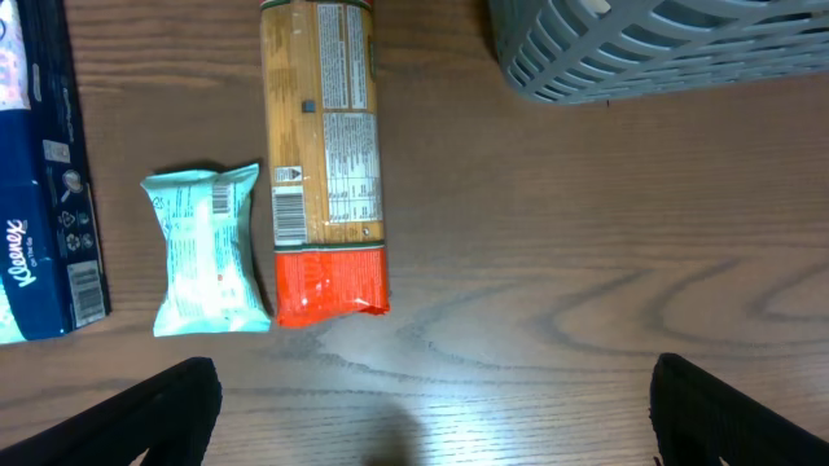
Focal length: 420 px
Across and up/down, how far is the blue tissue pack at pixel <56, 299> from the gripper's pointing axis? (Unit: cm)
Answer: 24.5 cm to the left / 9.3 cm down
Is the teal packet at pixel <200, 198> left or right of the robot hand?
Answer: left
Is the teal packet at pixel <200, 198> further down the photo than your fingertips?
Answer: no
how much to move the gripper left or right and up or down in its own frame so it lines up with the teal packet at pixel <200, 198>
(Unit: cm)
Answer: 15.7 cm to the left / 3.9 cm down
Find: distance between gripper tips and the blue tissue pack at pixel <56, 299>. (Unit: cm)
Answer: 30.9 cm
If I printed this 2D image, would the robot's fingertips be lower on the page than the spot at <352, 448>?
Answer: no
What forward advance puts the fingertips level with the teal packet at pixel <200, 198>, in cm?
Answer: 21.2 cm
